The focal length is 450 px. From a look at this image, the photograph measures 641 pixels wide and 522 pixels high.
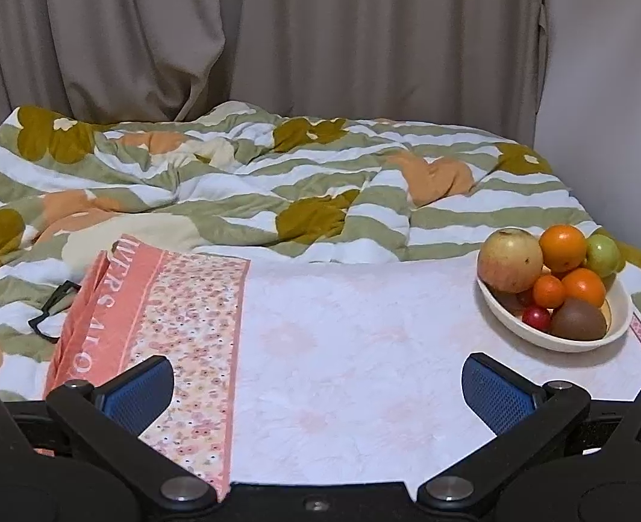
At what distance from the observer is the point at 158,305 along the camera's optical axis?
47.2cm

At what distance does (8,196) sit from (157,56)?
635 millimetres

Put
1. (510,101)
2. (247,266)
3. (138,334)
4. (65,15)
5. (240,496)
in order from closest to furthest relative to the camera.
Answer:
(240,496), (138,334), (247,266), (65,15), (510,101)

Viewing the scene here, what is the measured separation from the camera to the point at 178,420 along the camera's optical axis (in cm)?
35.8

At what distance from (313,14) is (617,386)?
1368mm

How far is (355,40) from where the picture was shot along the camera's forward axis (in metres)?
1.39

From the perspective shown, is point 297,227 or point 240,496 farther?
point 297,227

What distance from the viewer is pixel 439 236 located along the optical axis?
3.072 feet

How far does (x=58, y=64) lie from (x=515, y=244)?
4.964ft

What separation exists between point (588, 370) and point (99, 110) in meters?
1.52

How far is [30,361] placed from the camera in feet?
2.02

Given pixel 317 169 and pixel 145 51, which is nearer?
pixel 317 169

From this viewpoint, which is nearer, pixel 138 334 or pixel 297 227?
pixel 138 334

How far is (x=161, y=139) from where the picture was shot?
115.1 cm

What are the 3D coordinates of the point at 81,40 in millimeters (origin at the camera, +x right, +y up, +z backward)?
(-769, 707, -1176)

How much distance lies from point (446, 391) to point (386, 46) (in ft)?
4.25

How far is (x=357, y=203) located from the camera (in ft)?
3.12

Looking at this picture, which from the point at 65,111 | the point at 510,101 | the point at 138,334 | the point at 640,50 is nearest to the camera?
the point at 138,334

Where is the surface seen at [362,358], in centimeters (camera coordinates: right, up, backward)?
(4.0, -9.3, -42.2)

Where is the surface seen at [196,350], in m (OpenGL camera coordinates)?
(-0.122, -0.088, -0.424)

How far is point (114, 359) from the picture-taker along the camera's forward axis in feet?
1.33

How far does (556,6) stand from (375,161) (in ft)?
2.81

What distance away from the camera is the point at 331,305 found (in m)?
0.48
